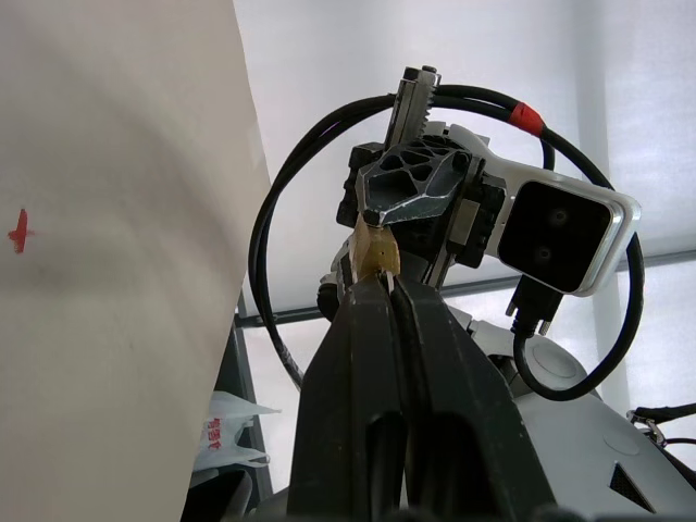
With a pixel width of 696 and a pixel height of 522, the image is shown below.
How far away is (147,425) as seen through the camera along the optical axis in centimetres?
21.1

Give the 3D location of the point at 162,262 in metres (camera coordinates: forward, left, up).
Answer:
(0.260, 0.113, 0.000)

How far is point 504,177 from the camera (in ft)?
0.562

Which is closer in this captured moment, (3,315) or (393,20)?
(3,315)

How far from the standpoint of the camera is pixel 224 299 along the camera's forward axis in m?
0.380

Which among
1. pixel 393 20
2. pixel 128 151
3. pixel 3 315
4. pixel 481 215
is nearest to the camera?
pixel 3 315

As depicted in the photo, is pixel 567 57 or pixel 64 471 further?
pixel 567 57

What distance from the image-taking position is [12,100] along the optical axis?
0.151 metres

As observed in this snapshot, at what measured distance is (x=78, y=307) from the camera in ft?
0.563

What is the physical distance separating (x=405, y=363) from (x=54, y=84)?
0.638ft

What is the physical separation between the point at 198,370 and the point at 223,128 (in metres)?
0.282

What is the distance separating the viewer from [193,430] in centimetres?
26.6

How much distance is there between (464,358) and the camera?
0.068m

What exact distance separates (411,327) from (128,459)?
0.583ft

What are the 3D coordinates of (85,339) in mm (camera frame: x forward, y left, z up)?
(172, 107, -31)

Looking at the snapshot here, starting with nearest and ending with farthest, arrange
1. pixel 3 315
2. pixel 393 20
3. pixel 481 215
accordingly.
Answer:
1. pixel 3 315
2. pixel 481 215
3. pixel 393 20

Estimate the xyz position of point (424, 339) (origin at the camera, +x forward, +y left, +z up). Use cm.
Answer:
(7.0, -1.2, -1.2)

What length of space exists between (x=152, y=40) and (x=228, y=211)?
17.6cm

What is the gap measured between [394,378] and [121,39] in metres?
0.274

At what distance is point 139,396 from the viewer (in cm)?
20.9

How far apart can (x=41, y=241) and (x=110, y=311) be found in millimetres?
48

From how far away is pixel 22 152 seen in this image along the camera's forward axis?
152 mm

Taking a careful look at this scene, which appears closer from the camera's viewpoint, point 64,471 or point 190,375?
point 64,471
